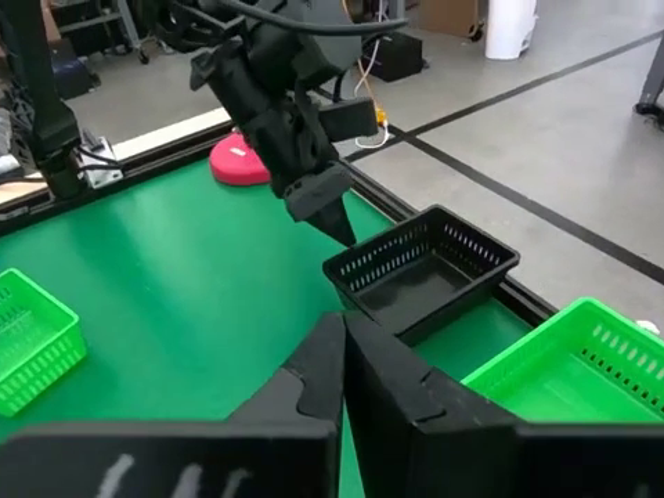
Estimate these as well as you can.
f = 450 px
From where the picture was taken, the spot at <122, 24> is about 3.807 m away.
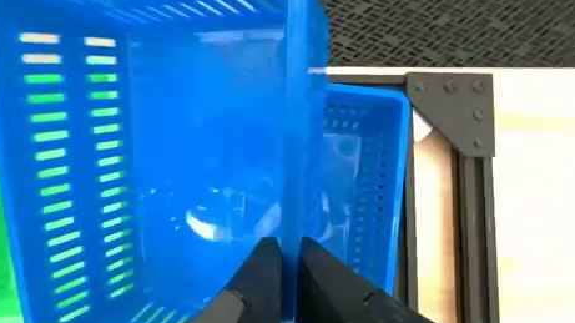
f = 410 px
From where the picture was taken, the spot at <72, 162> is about 0.163 m away.
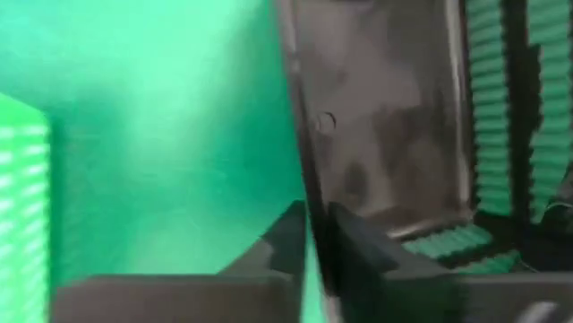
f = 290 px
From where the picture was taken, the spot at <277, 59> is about 0.136 m away.
